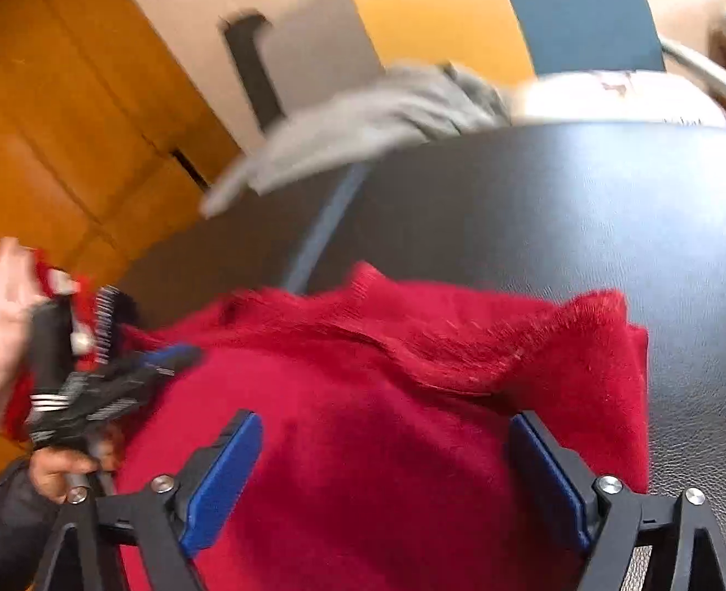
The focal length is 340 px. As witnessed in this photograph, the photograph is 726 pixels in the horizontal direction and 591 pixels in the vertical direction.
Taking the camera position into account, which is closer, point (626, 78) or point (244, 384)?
point (244, 384)

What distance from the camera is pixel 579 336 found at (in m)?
0.113

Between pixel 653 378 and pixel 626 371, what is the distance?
5.9 cm

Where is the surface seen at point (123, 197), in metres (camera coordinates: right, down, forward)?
(-0.878, -0.371, 0.978)

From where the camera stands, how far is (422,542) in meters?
0.108

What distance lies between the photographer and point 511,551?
0.295 ft

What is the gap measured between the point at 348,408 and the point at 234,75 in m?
1.527

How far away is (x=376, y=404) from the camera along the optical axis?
158 mm

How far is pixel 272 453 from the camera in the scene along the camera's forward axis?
161 mm

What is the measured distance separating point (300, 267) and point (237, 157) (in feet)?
4.548

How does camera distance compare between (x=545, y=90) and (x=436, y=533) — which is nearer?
(x=436, y=533)

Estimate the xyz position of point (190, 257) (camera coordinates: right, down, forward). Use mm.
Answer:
(-311, -71, 556)

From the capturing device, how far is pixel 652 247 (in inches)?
6.56

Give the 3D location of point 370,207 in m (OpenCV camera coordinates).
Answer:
(0.007, -0.093, 0.352)

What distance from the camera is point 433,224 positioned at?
0.285 metres

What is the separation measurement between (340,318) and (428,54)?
836mm

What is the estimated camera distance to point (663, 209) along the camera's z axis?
177 mm

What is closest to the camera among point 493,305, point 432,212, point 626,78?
point 493,305

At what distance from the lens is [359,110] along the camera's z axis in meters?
0.697

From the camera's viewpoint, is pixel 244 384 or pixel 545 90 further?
pixel 545 90

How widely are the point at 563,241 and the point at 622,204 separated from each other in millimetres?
69

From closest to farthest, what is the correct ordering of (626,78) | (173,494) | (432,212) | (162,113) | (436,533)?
(173,494), (436,533), (432,212), (626,78), (162,113)

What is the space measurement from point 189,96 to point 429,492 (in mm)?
1689
